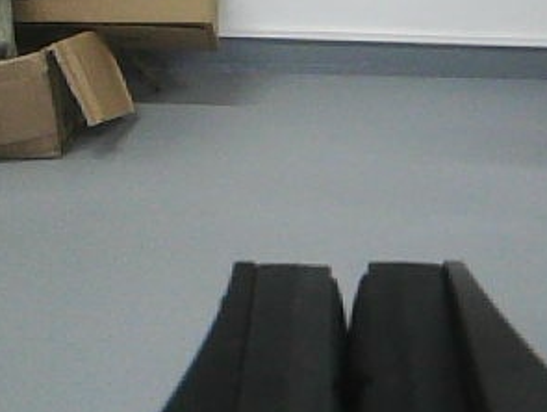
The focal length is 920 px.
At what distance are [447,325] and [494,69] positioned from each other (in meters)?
2.64

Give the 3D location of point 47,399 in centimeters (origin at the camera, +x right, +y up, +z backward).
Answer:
(-34.2, -29.1, -149.8)

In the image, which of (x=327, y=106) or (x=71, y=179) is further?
(x=327, y=106)

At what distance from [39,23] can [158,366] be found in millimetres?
1081

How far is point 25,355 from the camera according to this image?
1.59 meters

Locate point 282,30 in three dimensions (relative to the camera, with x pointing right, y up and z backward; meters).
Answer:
(0.025, 0.501, -2.606)

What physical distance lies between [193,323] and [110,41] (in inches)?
37.74

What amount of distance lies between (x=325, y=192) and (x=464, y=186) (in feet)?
1.06

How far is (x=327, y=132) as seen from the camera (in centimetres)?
231.8

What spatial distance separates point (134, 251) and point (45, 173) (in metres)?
0.40

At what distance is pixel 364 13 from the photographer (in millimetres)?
2569

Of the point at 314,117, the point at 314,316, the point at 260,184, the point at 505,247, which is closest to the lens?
the point at 314,316

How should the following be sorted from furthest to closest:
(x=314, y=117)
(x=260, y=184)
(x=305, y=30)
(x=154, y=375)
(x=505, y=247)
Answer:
1. (x=305, y=30)
2. (x=314, y=117)
3. (x=260, y=184)
4. (x=505, y=247)
5. (x=154, y=375)

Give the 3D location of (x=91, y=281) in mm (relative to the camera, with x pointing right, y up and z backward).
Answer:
(-333, -135, -1767)

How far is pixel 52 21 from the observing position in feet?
7.44

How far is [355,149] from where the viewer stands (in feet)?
7.34

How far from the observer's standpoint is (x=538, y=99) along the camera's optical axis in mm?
2519

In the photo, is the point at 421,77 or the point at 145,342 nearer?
the point at 145,342

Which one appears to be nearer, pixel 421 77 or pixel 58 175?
pixel 58 175

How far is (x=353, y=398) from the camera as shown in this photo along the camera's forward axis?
0.09 meters

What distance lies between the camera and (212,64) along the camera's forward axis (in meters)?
2.66

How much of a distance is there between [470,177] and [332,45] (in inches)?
27.23

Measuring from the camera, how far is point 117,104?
89.20 inches
